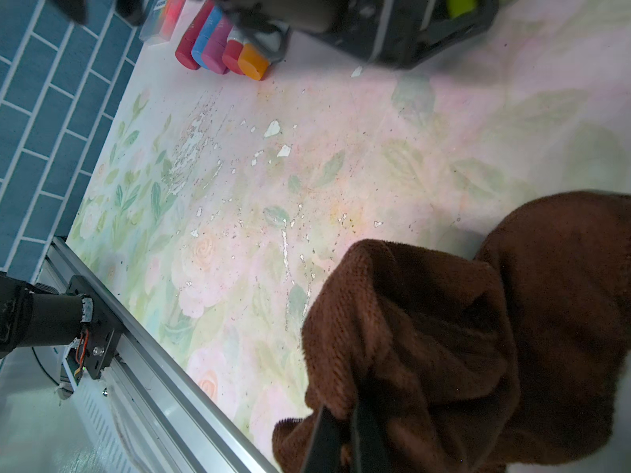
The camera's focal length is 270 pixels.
Checking: how far is the dark brown terry cloth at column 530, row 307 from my camera right now in cm? Round it.
=> around 12 centimeters
Checking: how far is the spot at column 486, row 311 from my camera right now in cm? Round it.
=> around 11 centimeters
Checking: how far is the spot at column 510, row 89 from my camera right now in cm? Round it.
=> around 16 centimeters
Checking: how far is the spot at column 495, row 285 from my camera right now in cm? Round it.
=> around 11 centimeters
Checking: how far is the spot at column 578, row 306 from my camera right now in cm? Round it.
=> around 11 centimeters
Checking: how far is the spot at column 156, row 441 from my camera right now in cm? Round it.
=> around 28 centimeters
